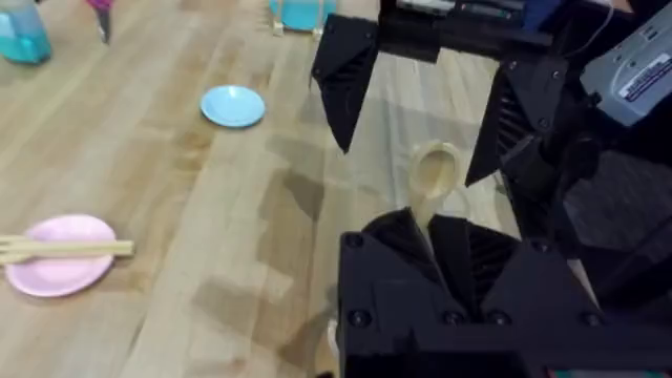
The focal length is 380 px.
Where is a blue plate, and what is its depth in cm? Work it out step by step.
Pixel: (232, 107)
Edges: (200, 106), (265, 106)
Span in pixels = 265 - 200 = 65 px
Real span ≈ 8.2 cm
Depth = focal length · real span / span in pixels = 380 · 8.2 / 65 = 47.9 cm
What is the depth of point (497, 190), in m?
0.50
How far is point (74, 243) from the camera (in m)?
0.33
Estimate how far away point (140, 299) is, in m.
0.33
